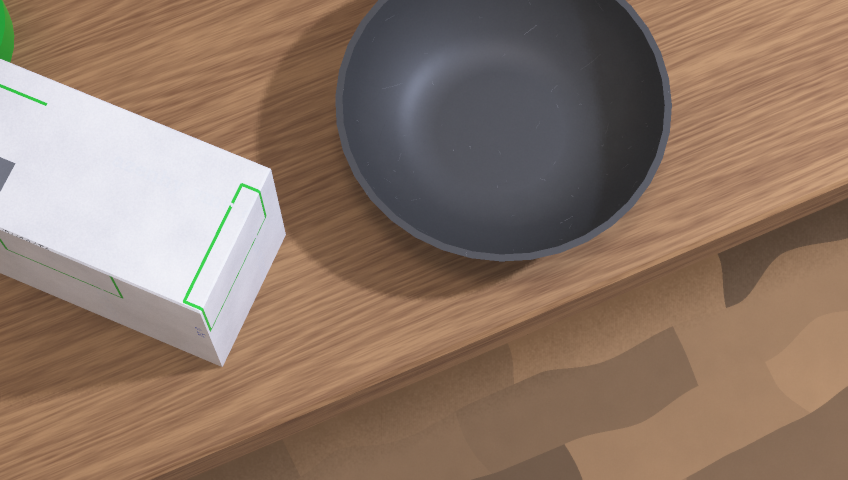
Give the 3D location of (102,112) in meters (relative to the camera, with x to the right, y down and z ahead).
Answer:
(-0.126, -0.050, 0.730)

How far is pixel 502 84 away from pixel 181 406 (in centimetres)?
19.8

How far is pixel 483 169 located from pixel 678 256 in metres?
0.092

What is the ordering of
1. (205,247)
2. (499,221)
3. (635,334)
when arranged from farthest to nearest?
1. (635,334)
2. (499,221)
3. (205,247)

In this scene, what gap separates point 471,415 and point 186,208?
83.8cm

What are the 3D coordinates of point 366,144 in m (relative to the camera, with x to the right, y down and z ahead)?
(-0.024, -0.041, 0.790)

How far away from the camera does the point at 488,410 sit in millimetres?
1531

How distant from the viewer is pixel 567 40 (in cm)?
81.6

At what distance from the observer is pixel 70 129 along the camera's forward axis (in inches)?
28.66

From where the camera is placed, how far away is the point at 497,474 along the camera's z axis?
151.4 centimetres

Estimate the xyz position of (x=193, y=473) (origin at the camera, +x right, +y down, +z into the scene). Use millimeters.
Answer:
(-98, 99, 789)

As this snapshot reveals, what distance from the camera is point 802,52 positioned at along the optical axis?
2.712ft

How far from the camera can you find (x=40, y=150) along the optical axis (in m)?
0.725

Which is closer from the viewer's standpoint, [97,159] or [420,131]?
[97,159]

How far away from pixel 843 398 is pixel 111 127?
948mm

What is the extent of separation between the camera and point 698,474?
1.514m

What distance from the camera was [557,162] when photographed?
80.6 cm

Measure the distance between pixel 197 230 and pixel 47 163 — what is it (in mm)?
65

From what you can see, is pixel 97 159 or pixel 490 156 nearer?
pixel 97 159

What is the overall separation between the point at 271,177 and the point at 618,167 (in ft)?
0.512

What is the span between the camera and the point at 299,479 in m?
1.513

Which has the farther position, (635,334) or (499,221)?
(635,334)

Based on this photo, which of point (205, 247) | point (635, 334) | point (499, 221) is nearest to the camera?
point (205, 247)
